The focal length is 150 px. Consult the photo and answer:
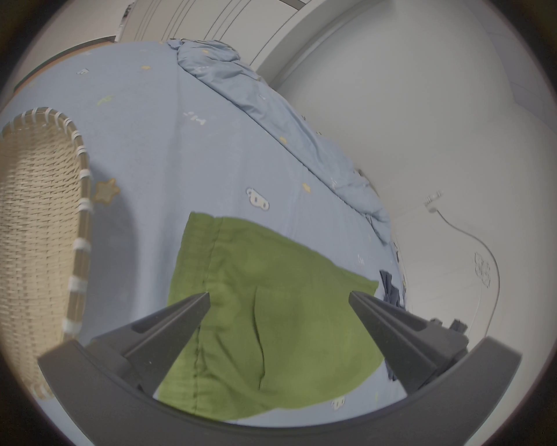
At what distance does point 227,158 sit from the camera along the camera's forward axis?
0.262 meters

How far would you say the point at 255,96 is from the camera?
404mm

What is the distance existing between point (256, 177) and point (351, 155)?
4.738 feet

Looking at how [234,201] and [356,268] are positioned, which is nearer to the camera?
[234,201]

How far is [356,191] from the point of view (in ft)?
1.983

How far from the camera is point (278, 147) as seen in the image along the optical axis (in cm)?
41.6

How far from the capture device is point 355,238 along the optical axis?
19.79 inches

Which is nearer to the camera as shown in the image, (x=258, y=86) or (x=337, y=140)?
(x=258, y=86)

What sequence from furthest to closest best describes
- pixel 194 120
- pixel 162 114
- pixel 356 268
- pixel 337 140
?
pixel 337 140, pixel 356 268, pixel 194 120, pixel 162 114

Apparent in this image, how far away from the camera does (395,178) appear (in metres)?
1.391

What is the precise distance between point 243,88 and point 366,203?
0.702 m

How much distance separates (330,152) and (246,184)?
480 mm

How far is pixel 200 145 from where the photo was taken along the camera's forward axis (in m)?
0.232

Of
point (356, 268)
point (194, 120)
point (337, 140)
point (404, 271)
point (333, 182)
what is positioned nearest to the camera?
point (194, 120)

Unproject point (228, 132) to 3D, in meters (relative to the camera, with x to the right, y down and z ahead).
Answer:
(-0.113, -0.203, 0.297)

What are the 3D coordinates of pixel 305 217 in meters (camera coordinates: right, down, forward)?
(0.064, -0.013, 0.346)

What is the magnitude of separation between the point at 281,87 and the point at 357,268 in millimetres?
1494

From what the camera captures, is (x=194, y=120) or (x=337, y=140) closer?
(x=194, y=120)

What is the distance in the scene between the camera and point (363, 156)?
132.8 centimetres

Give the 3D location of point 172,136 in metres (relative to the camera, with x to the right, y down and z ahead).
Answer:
(-0.180, -0.146, 0.198)

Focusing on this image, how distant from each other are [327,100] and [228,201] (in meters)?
1.419

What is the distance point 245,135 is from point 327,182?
0.329m

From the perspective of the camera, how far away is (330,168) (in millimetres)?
531
